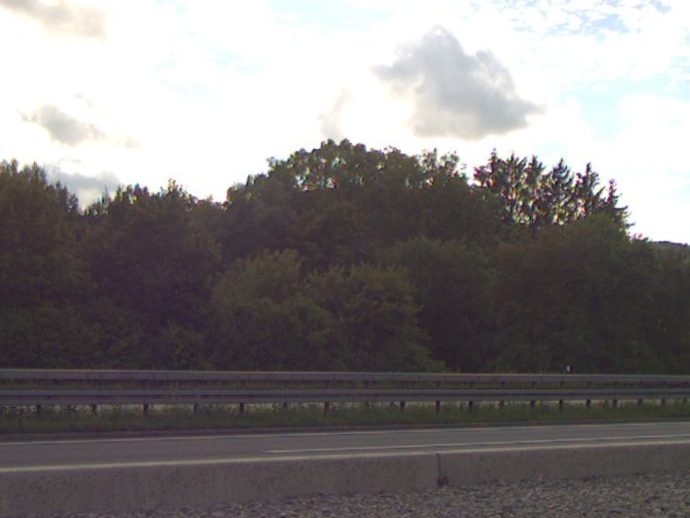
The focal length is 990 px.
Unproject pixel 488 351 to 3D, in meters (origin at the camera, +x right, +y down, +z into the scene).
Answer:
(8.91, 5.71, 65.03)

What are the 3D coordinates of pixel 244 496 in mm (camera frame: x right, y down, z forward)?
(-568, 1302, 5562)

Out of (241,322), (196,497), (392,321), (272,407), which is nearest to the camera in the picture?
(196,497)

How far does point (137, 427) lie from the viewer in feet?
68.3

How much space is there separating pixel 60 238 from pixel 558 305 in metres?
32.1

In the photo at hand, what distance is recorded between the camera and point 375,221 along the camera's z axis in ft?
254

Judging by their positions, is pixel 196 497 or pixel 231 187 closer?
pixel 196 497

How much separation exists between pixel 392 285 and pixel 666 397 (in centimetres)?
2070

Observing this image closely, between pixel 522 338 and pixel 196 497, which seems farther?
pixel 522 338

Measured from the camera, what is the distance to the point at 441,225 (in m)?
81.5

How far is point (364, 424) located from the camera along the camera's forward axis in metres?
23.3

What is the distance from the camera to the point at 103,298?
1636 inches

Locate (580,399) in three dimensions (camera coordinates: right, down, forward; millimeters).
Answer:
(7250, 4288, 32486)

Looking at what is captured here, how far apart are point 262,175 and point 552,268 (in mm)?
22560

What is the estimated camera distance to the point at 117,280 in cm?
4332

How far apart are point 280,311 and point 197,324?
431cm

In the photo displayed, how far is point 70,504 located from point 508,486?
298cm

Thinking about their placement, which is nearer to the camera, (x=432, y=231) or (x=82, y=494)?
(x=82, y=494)

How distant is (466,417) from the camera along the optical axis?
27448mm

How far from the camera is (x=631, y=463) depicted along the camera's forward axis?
801 centimetres

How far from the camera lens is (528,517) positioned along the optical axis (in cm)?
543

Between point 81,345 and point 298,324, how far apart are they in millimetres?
11304

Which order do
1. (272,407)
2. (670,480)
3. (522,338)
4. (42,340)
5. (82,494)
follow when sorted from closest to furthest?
(82,494) < (670,480) < (272,407) < (42,340) < (522,338)
